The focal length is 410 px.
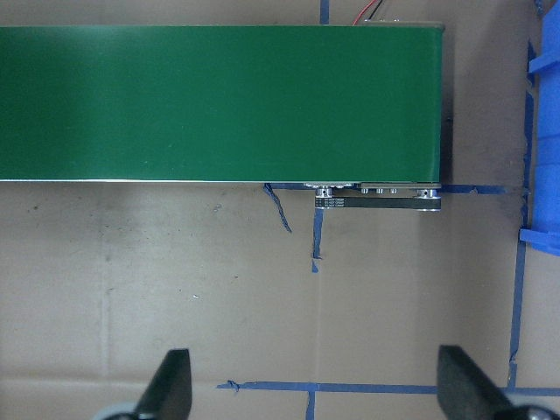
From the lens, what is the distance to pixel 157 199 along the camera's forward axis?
0.47 metres

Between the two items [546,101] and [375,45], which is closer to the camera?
[375,45]

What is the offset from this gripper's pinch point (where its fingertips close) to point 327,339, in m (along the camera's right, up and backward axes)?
(0.043, -0.097, -0.323)

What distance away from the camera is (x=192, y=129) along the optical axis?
1.326 ft

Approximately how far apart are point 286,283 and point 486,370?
10.29 inches

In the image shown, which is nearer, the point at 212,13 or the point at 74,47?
the point at 74,47

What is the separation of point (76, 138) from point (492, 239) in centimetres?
46.8

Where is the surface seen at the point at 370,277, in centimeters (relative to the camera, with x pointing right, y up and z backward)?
(10.4, -8.0, -47.9)

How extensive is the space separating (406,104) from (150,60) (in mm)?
255

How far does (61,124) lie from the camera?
0.40 m

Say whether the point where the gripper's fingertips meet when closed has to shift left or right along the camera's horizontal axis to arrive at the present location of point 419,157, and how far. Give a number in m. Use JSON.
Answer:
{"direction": "right", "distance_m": 0.124}

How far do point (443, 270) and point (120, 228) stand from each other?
382 millimetres

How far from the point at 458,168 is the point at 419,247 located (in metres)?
0.10

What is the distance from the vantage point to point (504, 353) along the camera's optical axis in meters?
0.48

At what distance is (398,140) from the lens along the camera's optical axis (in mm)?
403

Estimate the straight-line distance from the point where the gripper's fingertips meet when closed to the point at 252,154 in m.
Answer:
0.27

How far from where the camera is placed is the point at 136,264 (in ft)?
1.57

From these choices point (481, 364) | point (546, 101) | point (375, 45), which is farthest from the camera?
point (481, 364)

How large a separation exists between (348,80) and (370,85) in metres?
0.02

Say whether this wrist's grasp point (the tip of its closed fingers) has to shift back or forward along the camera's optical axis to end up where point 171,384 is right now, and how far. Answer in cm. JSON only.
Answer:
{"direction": "back", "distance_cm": 3.7}

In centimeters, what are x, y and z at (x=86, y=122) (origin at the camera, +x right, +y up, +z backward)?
(-19.4, 8.7, -40.4)

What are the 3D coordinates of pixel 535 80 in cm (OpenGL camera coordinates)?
(29.0, 14.8, -46.3)

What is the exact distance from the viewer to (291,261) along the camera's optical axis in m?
0.48

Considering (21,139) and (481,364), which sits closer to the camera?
(21,139)

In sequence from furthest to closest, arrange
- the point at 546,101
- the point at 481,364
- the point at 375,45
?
the point at 481,364 > the point at 546,101 > the point at 375,45

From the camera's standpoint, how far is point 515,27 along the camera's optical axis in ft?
1.51

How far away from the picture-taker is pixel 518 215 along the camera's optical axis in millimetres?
474
